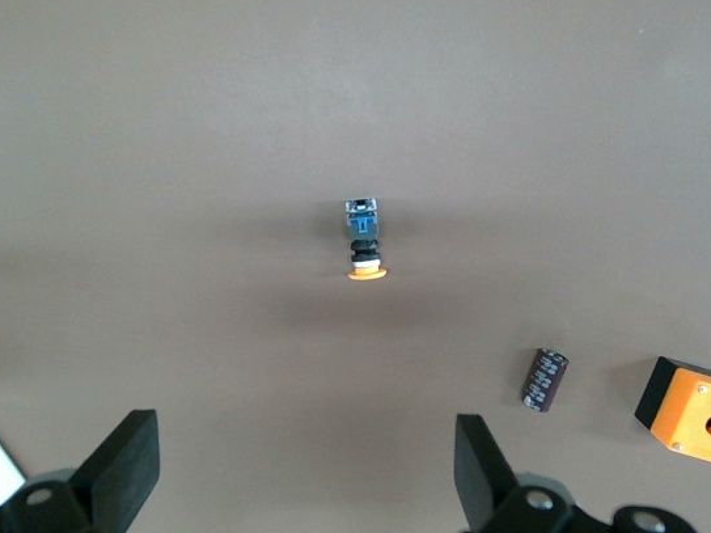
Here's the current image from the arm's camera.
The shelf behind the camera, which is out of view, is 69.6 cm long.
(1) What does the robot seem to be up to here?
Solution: Possibly getting ready to pick up a small part
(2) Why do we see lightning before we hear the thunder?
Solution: Light travels through air much faster than sound does.
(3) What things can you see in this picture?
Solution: A small blue, black and yellow-orange part, a dark cylinder with pale writing, an orange and black block, and two black gripper jaws on a grey surface.
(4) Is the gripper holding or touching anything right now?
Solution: No, nothing between its jaws
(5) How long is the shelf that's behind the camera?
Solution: 69.6 cm
(6) What's the camera depth reading for the thing at (365, 240)? Give it in millimetres.
Solution: 507 mm
